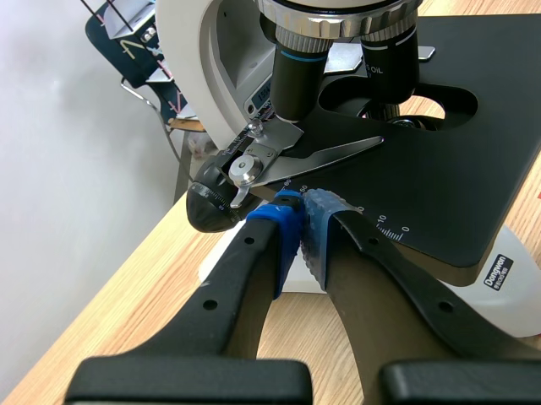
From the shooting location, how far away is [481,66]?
0.151 m

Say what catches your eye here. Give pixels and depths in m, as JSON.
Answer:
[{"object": "knob", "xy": [212, 207], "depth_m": 0.243}]

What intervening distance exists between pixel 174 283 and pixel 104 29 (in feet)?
3.452

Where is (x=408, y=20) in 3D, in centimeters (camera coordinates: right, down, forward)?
(5.1, -7.2, 12.5)

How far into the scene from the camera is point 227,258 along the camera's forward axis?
0.084 metres

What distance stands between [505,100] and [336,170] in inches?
2.91

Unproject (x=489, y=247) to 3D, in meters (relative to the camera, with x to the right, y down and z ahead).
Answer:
(0.072, 0.013, 0.110)

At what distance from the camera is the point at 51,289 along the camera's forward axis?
1.180m

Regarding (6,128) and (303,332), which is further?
(6,128)

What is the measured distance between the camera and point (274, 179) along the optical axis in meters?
0.161

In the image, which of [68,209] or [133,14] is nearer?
[133,14]

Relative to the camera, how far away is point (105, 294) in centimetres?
43.7

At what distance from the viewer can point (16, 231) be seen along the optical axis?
1.091m

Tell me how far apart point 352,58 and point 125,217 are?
4.454 feet

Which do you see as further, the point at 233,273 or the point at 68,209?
the point at 68,209

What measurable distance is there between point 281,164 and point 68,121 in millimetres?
1292

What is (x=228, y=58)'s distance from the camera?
0.186 metres

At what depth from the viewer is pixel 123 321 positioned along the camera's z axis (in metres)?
0.397
